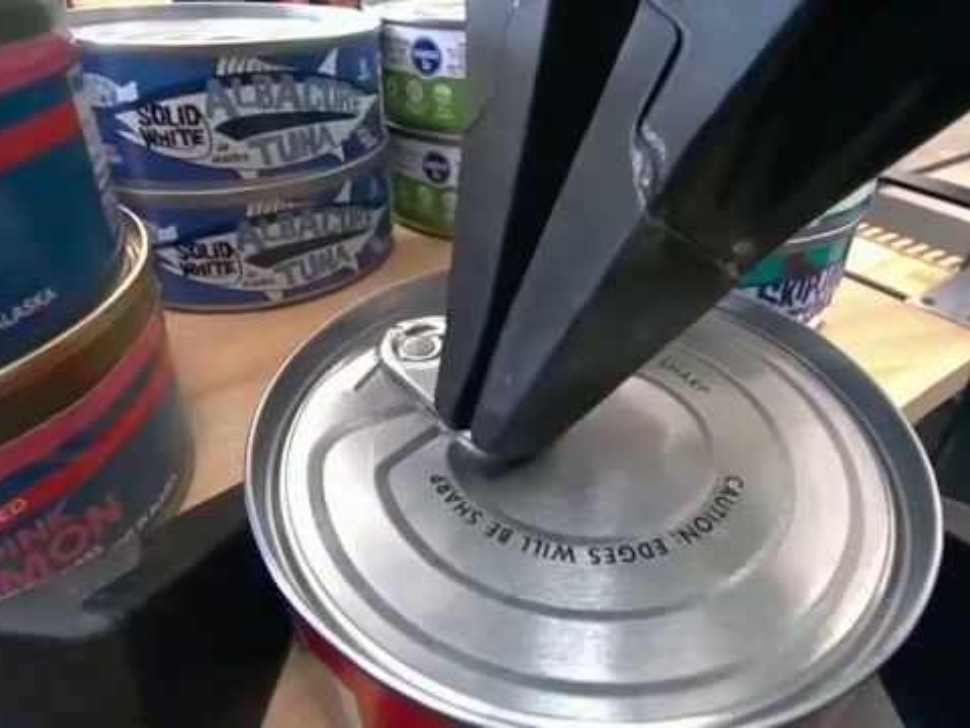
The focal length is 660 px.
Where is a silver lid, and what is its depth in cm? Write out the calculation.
Pixel: (675, 579)
Edges: (246, 482), (941, 538)
Size in the image = √((941 − 246)² + (538 − 482)²) = 697 px
Physical size ≈ 8.0 cm
Distance from the camera = focal length × physical size ÷ size in the image = 660 × 8.0 ÷ 697 = 7.6 cm
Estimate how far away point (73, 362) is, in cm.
8.7
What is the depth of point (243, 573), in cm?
7.9
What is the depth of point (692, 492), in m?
0.078
